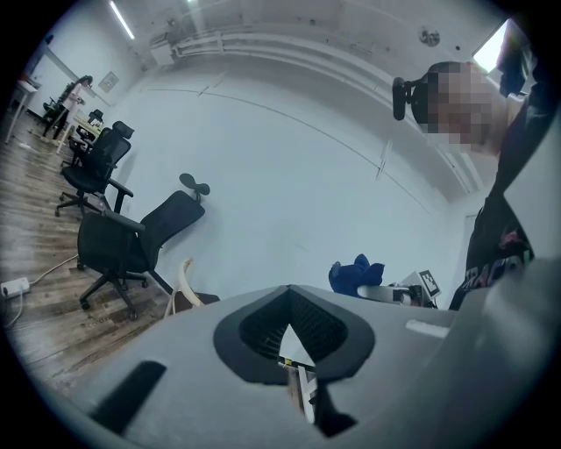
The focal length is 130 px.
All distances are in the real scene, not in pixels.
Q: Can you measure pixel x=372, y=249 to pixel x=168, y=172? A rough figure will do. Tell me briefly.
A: About 85 inches, straight-line.
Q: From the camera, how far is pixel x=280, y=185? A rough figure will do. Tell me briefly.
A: Estimated at 43 inches.
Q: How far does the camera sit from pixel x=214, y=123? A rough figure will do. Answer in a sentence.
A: Pixel x=214, y=123 sits about 46 inches away.
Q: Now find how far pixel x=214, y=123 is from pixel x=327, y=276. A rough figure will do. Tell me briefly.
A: 76 inches or so.
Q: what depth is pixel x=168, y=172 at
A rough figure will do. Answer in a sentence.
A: I'd estimate 43 inches.
